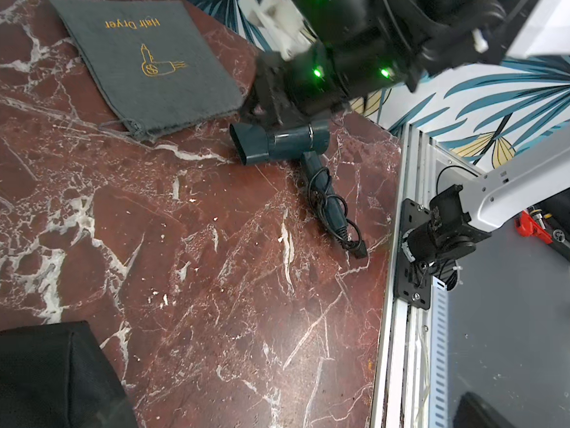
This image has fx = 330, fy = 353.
Question: How far left or right should I steer the arm to line up with the black pouch near x=22, y=386 in mm?
Answer: left: 200

Question: How much more must the gripper move forward for its fingers to be level with the black pouch near x=22, y=386 in mm?
Answer: 101

